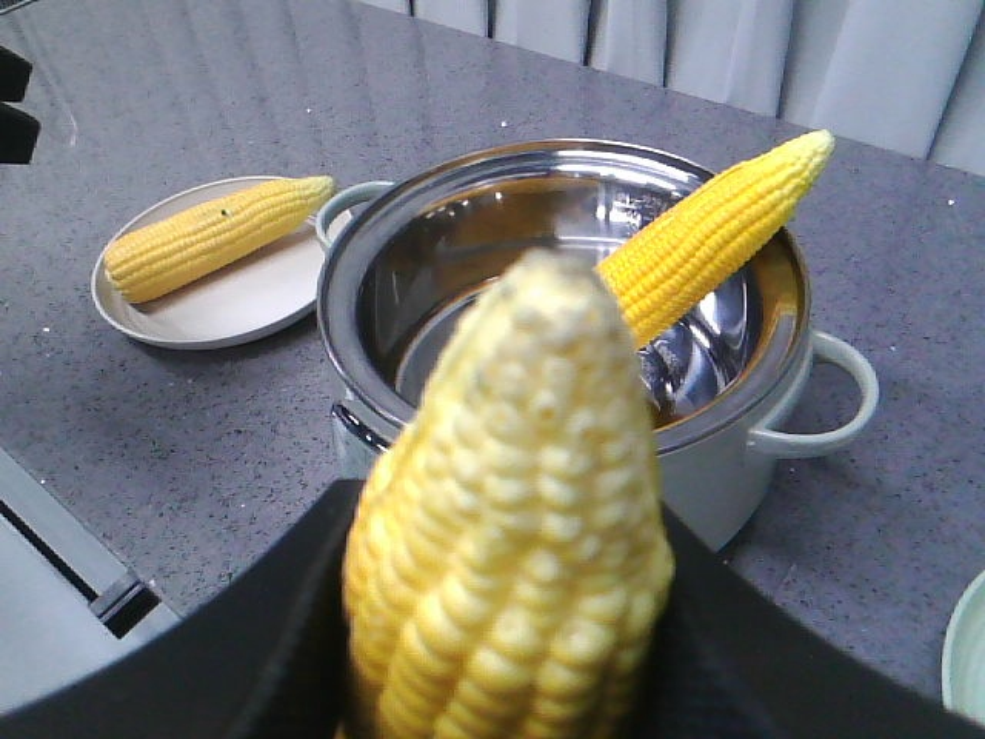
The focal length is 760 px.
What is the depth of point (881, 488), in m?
0.439
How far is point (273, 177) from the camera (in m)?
0.646
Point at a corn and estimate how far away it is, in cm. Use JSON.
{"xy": [165, 254], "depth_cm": 55.5}
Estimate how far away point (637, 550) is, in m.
0.083
